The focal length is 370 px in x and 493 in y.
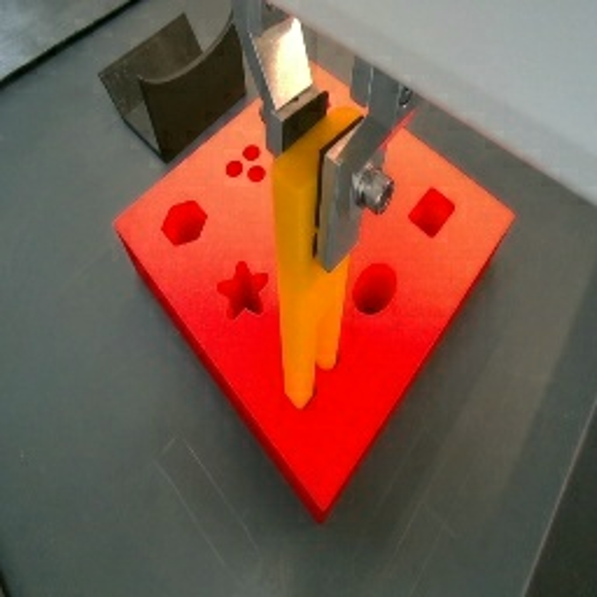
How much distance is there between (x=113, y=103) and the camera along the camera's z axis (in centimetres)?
42.6

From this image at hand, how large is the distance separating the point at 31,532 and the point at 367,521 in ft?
0.751

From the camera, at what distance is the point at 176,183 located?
305 mm

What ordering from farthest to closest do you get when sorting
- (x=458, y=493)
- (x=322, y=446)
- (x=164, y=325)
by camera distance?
(x=164, y=325) → (x=458, y=493) → (x=322, y=446)

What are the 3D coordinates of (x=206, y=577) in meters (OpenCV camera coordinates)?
(-0.055, 0.134, 0.235)

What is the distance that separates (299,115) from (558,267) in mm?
312

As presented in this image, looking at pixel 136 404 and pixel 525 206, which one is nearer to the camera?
pixel 136 404

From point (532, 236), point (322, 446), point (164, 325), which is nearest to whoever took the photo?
point (322, 446)

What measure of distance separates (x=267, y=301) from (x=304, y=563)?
0.132 metres

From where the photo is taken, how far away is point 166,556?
240mm

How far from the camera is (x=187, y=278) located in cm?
26.7

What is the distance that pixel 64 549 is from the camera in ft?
0.796

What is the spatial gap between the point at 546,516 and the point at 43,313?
1.340 ft

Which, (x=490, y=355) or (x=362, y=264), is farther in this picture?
(x=490, y=355)

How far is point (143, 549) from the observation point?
0.793 ft

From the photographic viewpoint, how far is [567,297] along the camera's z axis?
1.021ft

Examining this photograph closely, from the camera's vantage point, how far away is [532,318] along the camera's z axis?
0.304 meters

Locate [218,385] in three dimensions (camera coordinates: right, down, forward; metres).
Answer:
(-0.057, 0.050, 0.285)

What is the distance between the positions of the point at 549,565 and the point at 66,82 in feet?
1.928

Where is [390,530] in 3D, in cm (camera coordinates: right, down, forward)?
(6.6, 11.6, 24.3)

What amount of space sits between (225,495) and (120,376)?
0.113 meters

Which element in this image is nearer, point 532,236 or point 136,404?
point 136,404

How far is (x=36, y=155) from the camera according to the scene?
0.394 meters
